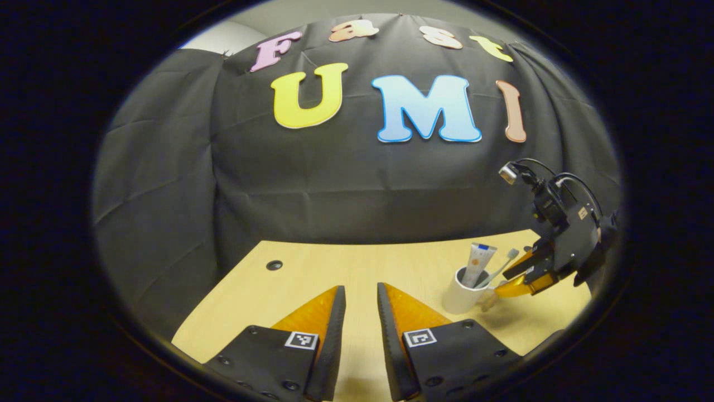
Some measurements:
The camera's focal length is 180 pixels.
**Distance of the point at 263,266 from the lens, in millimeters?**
567

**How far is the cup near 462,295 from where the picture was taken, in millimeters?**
285

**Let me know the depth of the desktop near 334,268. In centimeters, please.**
56.1

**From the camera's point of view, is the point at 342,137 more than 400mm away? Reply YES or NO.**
YES

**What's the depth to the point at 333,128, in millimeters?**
639

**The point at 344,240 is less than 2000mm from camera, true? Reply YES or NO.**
YES

